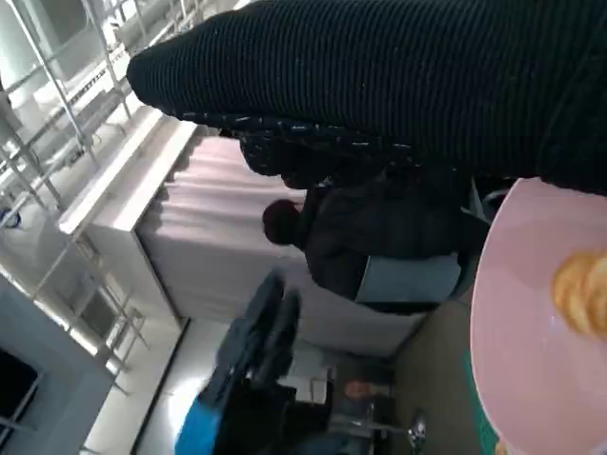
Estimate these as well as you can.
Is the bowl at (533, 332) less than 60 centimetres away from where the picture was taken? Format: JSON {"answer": true}
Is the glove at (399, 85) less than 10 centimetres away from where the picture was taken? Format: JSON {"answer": true}
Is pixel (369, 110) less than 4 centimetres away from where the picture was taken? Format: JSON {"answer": false}
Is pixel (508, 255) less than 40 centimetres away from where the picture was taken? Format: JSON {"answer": true}
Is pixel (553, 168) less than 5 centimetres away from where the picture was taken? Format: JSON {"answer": false}
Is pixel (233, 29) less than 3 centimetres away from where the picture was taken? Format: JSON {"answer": false}
